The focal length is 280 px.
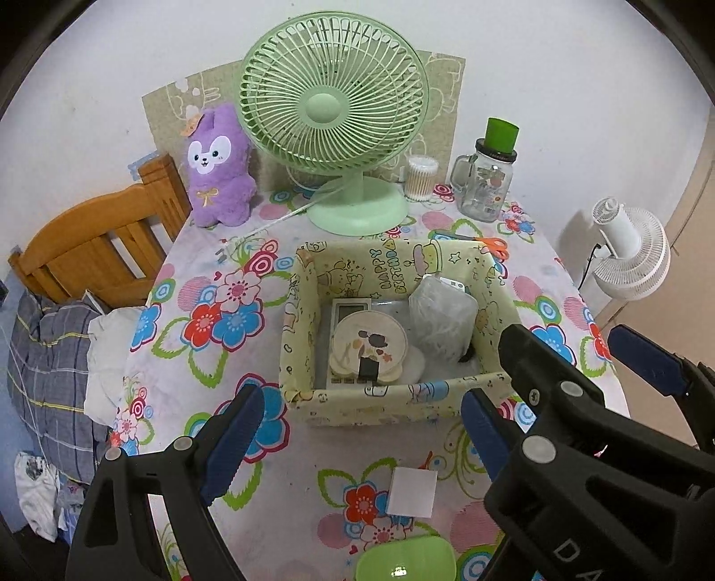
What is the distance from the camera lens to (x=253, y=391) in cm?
10.3

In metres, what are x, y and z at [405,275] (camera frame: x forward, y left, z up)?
(0.293, -0.049, 0.040)

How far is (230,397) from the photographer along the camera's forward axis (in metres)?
0.268

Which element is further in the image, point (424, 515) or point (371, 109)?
point (371, 109)

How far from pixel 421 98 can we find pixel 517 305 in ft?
0.956

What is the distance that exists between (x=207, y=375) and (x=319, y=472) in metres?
0.170

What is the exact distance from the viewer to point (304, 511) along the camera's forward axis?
204 mm

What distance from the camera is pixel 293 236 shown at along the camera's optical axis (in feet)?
1.371

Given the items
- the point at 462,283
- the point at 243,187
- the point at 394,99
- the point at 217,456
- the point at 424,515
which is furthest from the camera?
the point at 243,187

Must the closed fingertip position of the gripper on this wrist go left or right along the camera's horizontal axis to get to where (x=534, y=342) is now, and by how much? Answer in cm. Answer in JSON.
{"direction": "right", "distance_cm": 6.0}

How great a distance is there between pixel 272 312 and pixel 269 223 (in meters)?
0.194

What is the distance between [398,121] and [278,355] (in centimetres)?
29.2

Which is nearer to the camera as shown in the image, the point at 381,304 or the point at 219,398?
the point at 219,398

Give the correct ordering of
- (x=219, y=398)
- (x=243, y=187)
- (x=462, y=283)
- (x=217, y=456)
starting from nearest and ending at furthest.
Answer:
(x=217, y=456), (x=219, y=398), (x=462, y=283), (x=243, y=187)

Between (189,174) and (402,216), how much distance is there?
38.6 centimetres

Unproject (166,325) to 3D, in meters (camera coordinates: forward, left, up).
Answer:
(0.321, 0.278, -0.018)

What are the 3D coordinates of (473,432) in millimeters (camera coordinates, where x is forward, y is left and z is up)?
(92, -43, -46)

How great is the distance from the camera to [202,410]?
0.841ft

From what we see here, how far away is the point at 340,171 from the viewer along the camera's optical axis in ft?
1.063

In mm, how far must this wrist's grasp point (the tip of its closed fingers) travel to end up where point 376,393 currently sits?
47

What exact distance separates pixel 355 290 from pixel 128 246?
2.099ft

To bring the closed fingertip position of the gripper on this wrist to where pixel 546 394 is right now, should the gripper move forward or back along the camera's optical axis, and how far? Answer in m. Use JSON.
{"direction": "back", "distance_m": 0.069}

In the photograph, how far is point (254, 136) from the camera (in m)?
0.270

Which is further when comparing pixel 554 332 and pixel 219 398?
pixel 554 332

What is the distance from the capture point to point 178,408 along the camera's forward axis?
25.5 cm

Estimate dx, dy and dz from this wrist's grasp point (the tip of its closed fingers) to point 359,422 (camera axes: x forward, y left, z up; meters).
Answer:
(0.098, 0.001, -0.061)

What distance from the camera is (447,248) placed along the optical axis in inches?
10.57
